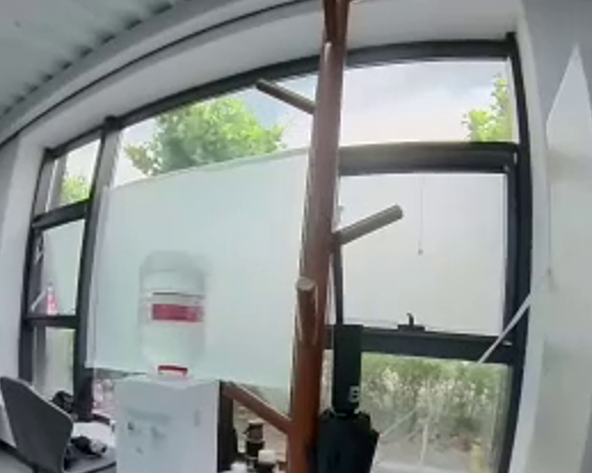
Q1. Give me the depth of the stand at <325, 197>. (in meters)
A1. 0.41

Q2. Depth to point <40, 222>, please. (in meters)
A2. 2.75

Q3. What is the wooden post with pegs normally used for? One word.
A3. Hanging

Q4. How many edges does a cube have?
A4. Twelve edges

Q5. What depth does the camera see point <37, 172> at (meters)?
A5. 2.93

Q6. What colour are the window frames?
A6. Black

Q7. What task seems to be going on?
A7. No clear task visible

